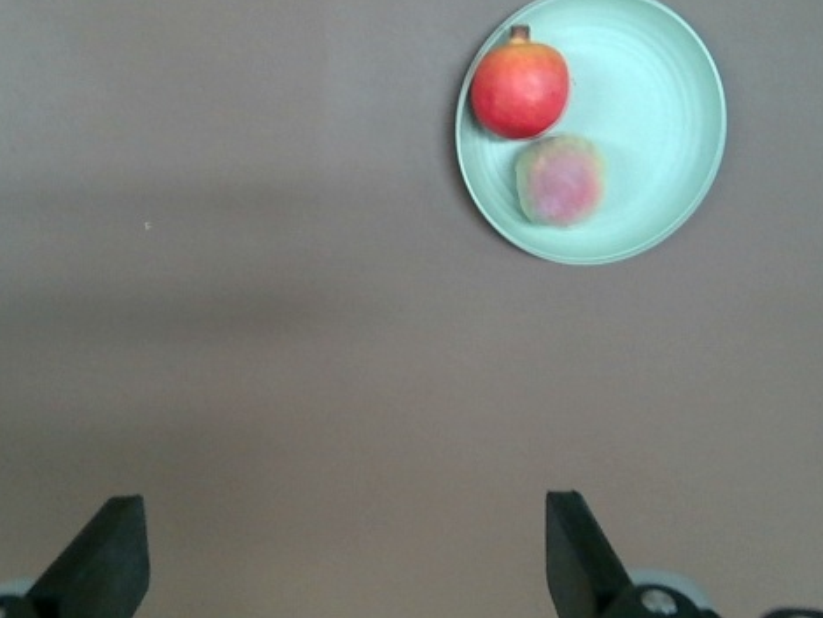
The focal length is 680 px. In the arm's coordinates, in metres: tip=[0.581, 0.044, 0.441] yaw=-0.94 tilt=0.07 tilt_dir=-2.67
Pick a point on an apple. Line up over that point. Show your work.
Apple: at (519, 88)
Spot straight below the gripper: (379, 234)
Error right in the image ≈ 0.111 m
Error up in the image ≈ 0.123 m
Image right, in the arm's axes = (cos(yaw), sin(yaw)) = (cos(-0.94), sin(-0.94)) = (0.590, -0.808)
Image up, in the arm's axes = (-sin(yaw), cos(yaw)) = (0.808, 0.590)
Move = error right × image right + error up × image up = 0.111 × (0.590, -0.808) + 0.123 × (0.808, 0.590) = (0.165, -0.017) m
Goal = tip + move = (0.581, 0.044) + (0.165, -0.017) = (0.746, 0.027) m
Distance to move = √(0.165² + (-0.017)²) = 0.166 m
Lined up already (within 0.02 m)? 0.166 ≥ 0.02, so no
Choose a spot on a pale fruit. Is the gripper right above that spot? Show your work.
Pale fruit: at (561, 181)
Spot straight below the gripper: (379, 234)
Error right in the image ≈ 0.146 m
Error up in the image ≈ 0.051 m
Image right, in the arm's axes = (cos(yaw), sin(yaw)) = (cos(-0.94), sin(-0.94)) = (0.590, -0.808)
Image up, in the arm's axes = (-sin(yaw), cos(yaw)) = (0.808, 0.590)
Move = error right × image right + error up × image up = 0.146 × (0.590, -0.808) + 0.051 × (0.808, 0.590) = (0.127, -0.088) m
Goal = tip + move = (0.581, 0.044) + (0.127, -0.088) = (0.708, -0.044) m
Distance to move = √(0.127² + (-0.088)²) = 0.155 m
Lined up (within 0.02 m)? 0.155 ≥ 0.02, so no
